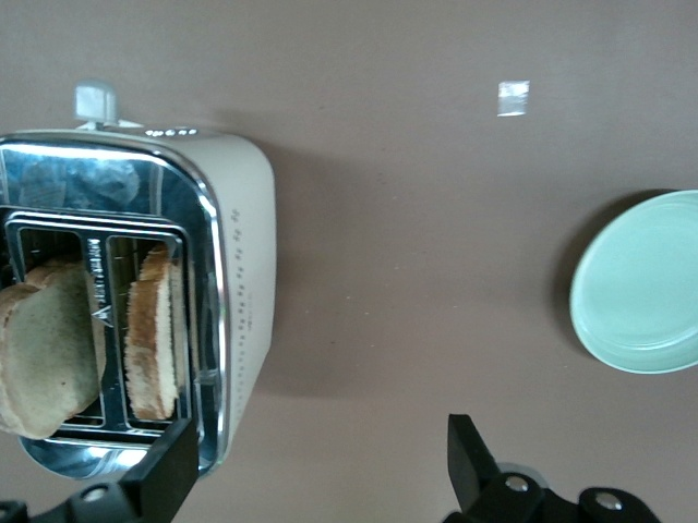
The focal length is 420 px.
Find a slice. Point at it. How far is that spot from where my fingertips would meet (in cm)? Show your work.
Where the fingertips would meet: at (325, 425), depth ≈ 16.4 cm
Slice: at (148, 360), depth ≈ 22.8 cm
Forward = object depth − fingertip depth = 22.8 − 16.4 = 6.4 cm
Right of the fingertips ≈ -10.0 cm
Down from the fingertips ≈ -1.1 cm
Straight-line distance = √(forward² + right² + down²) = √(6.4² + (-10.0)² + (-1.1)²) = 11.9 cm
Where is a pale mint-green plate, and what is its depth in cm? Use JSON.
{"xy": [634, 296], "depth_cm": 44.2}
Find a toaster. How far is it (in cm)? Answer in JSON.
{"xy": [100, 193], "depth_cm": 23.4}
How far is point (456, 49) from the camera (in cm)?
37.6
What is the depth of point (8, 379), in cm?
22.8
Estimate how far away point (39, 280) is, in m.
0.25
